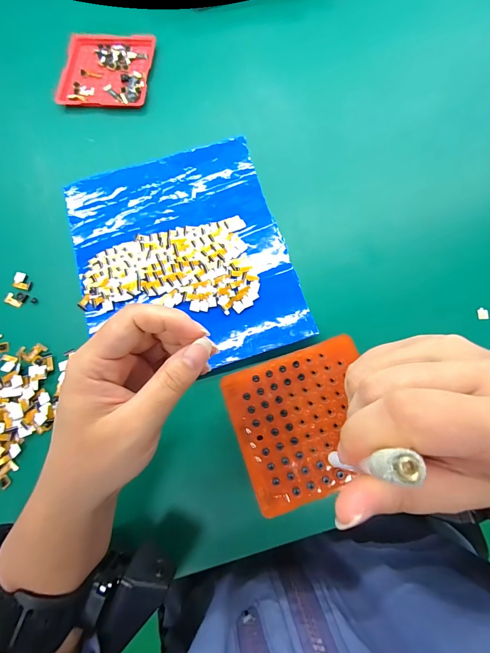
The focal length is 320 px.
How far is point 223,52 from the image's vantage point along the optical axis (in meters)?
0.362

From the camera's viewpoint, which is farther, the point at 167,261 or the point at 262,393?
the point at 167,261

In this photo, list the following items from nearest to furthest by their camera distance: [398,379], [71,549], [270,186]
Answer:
[398,379]
[71,549]
[270,186]

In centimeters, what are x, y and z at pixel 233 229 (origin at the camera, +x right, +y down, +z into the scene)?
(-1.1, -9.4, 31.2)

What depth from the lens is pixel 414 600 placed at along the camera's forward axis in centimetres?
19.1

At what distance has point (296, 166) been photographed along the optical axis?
334mm

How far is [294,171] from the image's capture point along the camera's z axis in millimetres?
333

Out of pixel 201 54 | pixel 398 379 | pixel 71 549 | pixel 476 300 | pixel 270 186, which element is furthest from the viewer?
pixel 201 54

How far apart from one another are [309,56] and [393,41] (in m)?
0.106

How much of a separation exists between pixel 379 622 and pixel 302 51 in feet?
1.713

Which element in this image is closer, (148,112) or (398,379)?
(398,379)

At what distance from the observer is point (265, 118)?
345 mm

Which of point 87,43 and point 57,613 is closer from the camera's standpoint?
point 57,613

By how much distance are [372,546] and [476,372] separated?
202 mm

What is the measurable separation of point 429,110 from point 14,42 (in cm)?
50.0

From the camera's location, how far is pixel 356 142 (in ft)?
1.116

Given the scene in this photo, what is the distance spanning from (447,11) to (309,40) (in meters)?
0.185

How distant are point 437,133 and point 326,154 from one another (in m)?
0.119

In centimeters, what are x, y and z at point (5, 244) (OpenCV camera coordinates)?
(-23.5, -8.1, 31.8)

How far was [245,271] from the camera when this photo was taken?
0.986ft

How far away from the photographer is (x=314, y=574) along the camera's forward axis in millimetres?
228

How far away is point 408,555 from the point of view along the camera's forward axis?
242mm

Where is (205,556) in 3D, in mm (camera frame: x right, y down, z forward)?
(-29, 172, 242)
